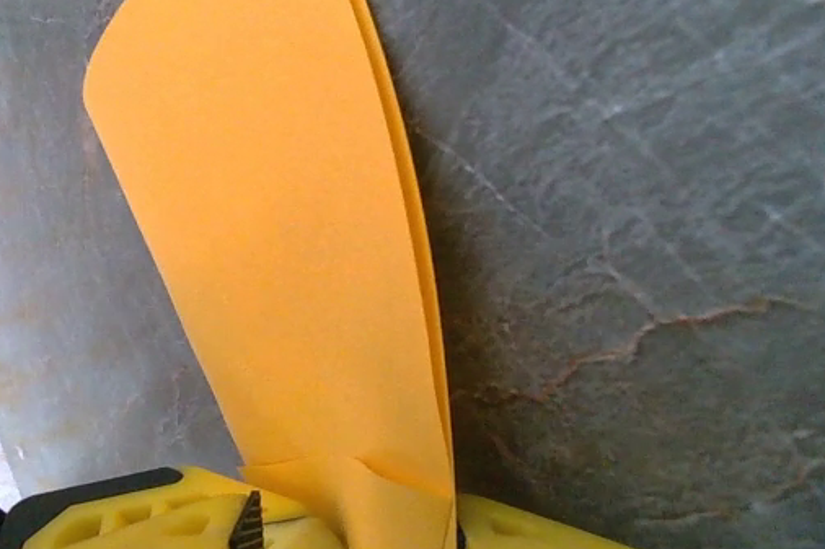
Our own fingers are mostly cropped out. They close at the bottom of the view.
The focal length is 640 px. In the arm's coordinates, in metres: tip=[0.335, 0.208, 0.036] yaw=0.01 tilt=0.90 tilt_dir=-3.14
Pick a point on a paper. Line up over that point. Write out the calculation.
Paper: at (240, 98)
Going straight down, the gripper lands at: (427, 476)
Error right in the image ≈ -0.048 m
Error up in the image ≈ 0.053 m
Image right, in the arm's axes = (cos(yaw), sin(yaw)) = (cos(0.01), sin(0.01)) = (1.000, 0.010)
Image up, in the arm's axes = (-sin(yaw), cos(yaw)) = (-0.010, 1.000)
Move = error right * image right + error up * image up = -0.048 * (1.000, 0.010) + 0.053 * (-0.010, 1.000) = (-0.049, 0.053) m
Goal = tip + move = (0.335, 0.208) + (-0.049, 0.053) = (0.286, 0.261) m
Length of the move = sqrt((-0.049)^2 + 0.053^2) = 0.072 m
Lined up before moving (within 0.02 m)? 0.072 >= 0.02, so no
